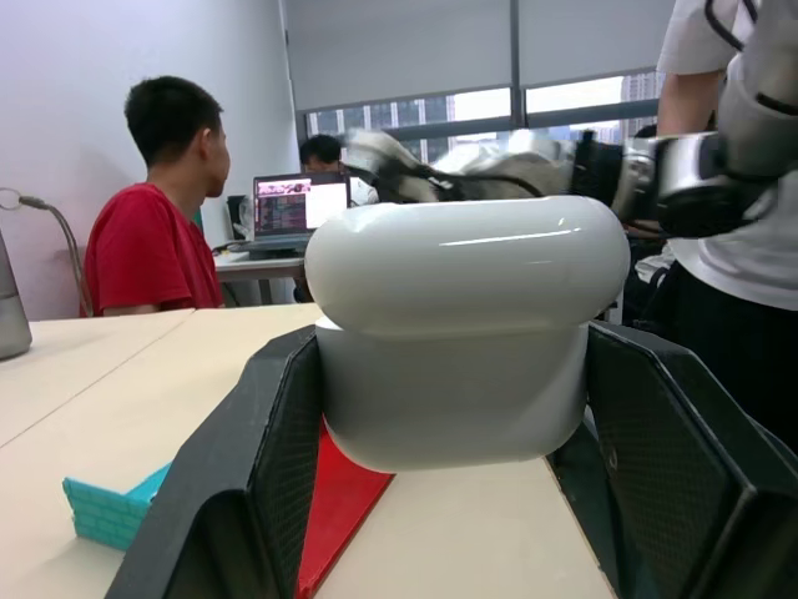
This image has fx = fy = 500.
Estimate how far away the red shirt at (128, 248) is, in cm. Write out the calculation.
True size ≈ 24.1 cm
Endpoints: (86, 251), (205, 244)
Apparent size = sqrt((205 - 86)^2 + (251 - 244)^2) = 119 px
Depth = focal length * true size / apparent size = 500 * 24.1 / 119 = 101.3 cm
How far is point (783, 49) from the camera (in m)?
0.269
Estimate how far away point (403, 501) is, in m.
0.311
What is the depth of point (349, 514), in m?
0.292
